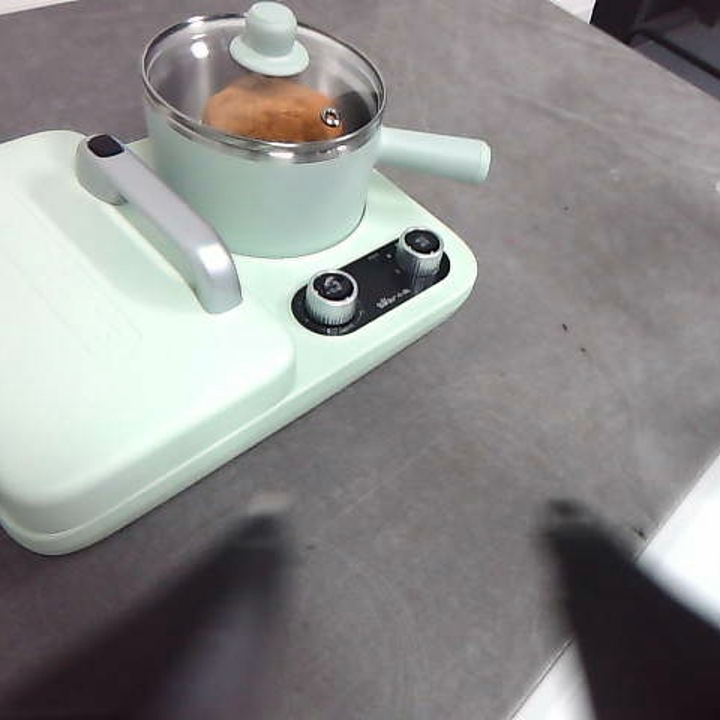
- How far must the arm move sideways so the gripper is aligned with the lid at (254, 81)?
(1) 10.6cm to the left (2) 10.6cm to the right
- (1) 10.6cm to the left
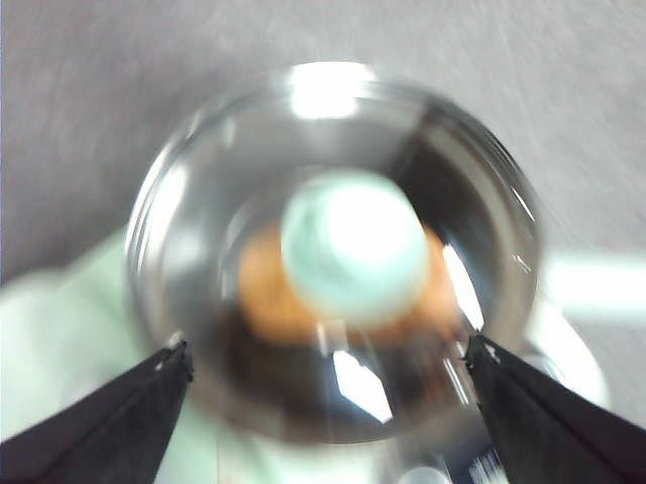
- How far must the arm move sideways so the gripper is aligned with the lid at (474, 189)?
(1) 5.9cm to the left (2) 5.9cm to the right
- (2) 5.9cm to the right
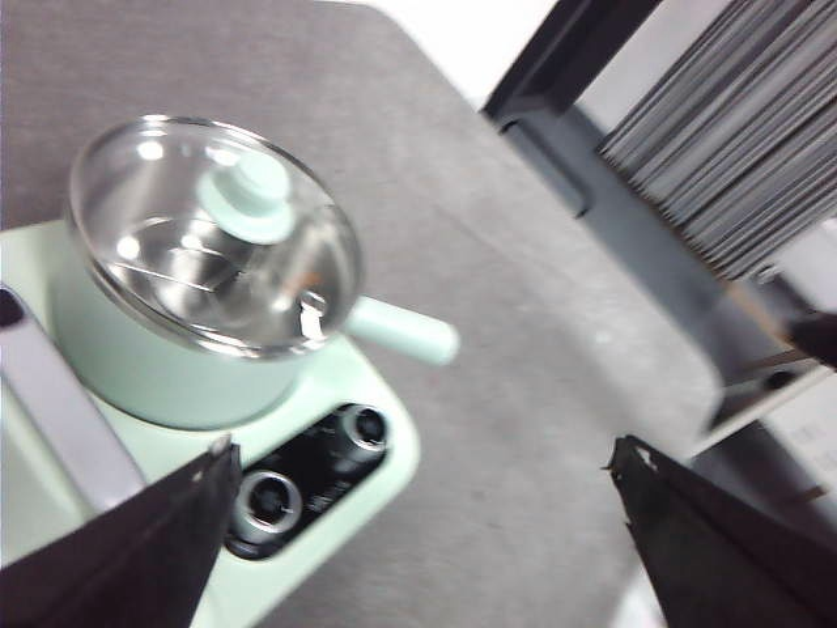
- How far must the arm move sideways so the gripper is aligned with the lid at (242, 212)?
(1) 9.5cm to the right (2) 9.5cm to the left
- (2) 9.5cm to the left
